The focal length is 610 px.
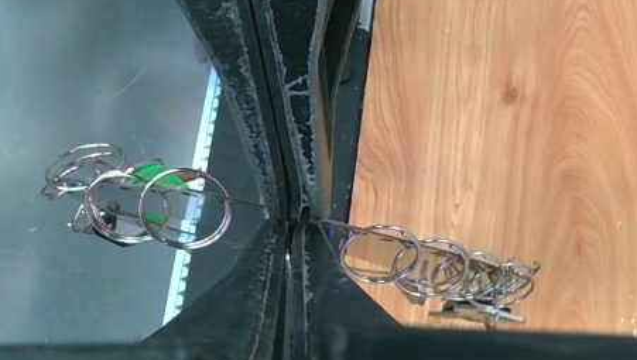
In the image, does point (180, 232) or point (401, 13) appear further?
point (401, 13)

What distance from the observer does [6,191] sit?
1.648 ft

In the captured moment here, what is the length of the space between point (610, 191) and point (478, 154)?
10.0cm

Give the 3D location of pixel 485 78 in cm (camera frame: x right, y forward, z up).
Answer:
(13.4, 49.3, 8.2)

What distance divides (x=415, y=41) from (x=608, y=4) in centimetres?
15.7

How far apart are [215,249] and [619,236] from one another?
11.92 inches

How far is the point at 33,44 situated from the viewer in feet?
1.75

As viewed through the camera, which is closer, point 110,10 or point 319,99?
point 319,99

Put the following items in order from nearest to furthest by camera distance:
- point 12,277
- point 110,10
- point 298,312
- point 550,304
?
1. point 298,312
2. point 550,304
3. point 12,277
4. point 110,10

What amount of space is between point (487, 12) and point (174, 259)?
326mm

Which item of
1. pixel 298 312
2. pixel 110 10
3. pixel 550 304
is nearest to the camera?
pixel 298 312

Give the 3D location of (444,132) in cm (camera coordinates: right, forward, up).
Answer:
(9.9, 48.6, 3.8)

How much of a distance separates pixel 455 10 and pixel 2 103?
0.40 metres

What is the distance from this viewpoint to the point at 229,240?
18.68 inches

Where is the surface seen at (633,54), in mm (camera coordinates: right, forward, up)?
(249, 488, 100)

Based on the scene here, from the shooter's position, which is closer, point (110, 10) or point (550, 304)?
point (550, 304)

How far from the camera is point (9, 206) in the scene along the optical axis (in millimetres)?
499

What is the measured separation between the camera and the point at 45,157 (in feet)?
1.66

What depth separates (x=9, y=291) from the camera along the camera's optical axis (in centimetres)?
48.2

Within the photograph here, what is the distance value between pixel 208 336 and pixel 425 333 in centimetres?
4.9

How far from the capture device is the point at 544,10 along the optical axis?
0.50 metres

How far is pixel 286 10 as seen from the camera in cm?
10.0

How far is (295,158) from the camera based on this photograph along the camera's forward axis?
0.12m
